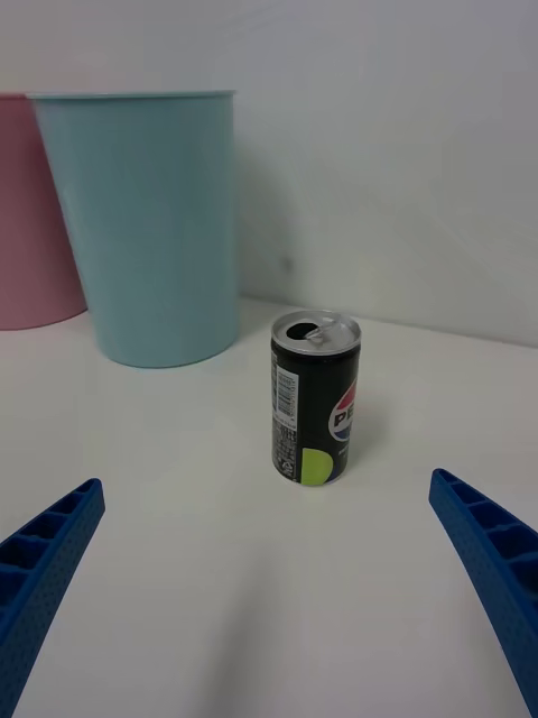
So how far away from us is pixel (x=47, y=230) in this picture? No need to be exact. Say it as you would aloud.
forty-five centimetres
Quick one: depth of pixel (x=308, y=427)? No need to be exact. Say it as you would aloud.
twenty-six centimetres
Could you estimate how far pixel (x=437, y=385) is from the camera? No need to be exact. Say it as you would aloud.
thirty-eight centimetres
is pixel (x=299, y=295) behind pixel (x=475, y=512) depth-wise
yes
